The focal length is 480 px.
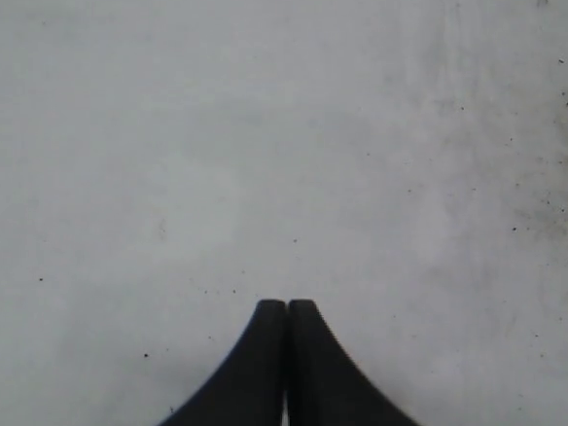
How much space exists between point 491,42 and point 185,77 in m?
0.18

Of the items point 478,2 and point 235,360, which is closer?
point 235,360

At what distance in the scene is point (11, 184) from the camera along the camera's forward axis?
0.19 metres

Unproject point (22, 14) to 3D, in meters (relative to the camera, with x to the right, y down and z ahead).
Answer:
(-0.124, -0.095, 0.227)

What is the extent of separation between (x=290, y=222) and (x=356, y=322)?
0.05 m

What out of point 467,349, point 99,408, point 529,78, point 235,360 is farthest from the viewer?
point 529,78

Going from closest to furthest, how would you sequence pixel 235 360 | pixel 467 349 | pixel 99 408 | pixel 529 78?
pixel 235 360 < pixel 99 408 < pixel 467 349 < pixel 529 78

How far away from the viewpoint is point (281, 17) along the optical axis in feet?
0.85

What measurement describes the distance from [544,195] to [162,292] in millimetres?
186

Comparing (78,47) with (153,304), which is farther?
(78,47)

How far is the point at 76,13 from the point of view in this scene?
0.766ft

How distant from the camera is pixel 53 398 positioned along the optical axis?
0.528 feet

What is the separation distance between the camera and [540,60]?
11.11 inches

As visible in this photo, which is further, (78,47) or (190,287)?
(78,47)

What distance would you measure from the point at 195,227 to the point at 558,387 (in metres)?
0.16

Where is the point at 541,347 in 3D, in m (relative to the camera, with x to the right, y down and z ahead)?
(0.106, 0.056, 0.204)

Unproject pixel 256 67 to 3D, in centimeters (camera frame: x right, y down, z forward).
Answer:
(-1.4, -7.3, 24.0)

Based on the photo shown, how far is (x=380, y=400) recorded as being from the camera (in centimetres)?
7.5

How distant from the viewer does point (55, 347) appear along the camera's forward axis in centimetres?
16.8

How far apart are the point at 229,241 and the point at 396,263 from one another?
72 millimetres

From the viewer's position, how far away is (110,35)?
23.1cm

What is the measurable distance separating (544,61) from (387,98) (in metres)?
0.11

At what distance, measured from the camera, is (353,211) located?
0.21 meters
